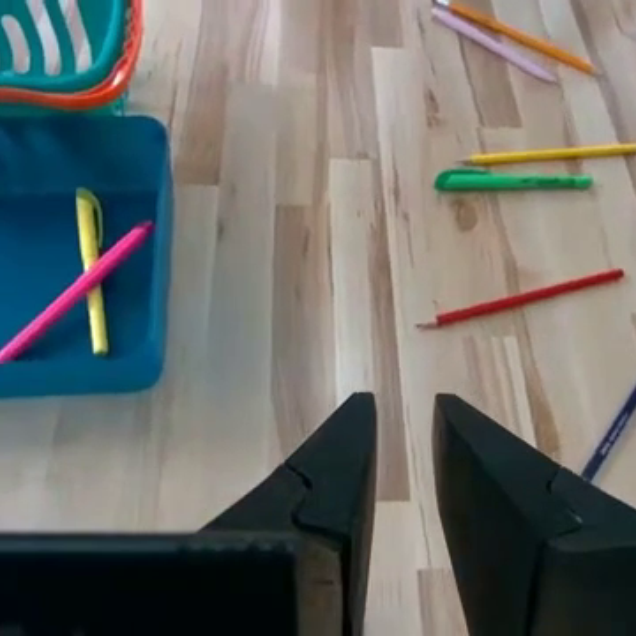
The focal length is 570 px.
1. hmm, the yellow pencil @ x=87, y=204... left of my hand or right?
left
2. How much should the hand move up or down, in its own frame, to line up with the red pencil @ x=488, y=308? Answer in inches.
down by 3.2
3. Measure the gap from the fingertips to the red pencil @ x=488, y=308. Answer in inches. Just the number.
13.1
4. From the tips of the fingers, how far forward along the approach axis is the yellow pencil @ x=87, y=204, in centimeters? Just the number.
33.3
